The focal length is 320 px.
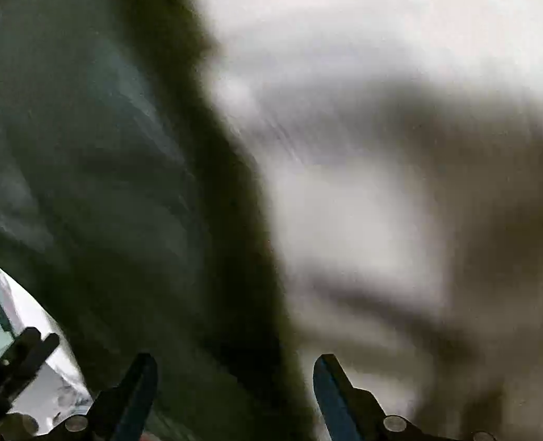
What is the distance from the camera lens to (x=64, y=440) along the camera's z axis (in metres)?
0.055

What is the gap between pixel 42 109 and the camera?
16.8 centimetres

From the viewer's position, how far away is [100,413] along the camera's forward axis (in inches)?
2.80

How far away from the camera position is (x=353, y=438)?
0.240 ft

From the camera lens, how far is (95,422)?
0.218 ft

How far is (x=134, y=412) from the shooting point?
8.1 centimetres

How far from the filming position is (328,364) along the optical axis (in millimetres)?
105
